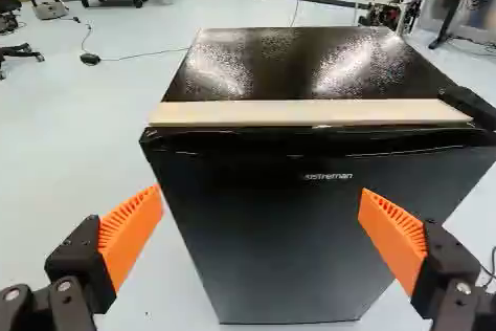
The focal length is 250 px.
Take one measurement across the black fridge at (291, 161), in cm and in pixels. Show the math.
Actual span ≈ 67.9 cm
Endpoints: (197, 269), (399, 38)
Apparent span = √((399 - 197)² + (269 - 38)²) = 307 px
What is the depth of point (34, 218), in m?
1.104
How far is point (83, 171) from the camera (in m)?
1.327
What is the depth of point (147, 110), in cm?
176.3
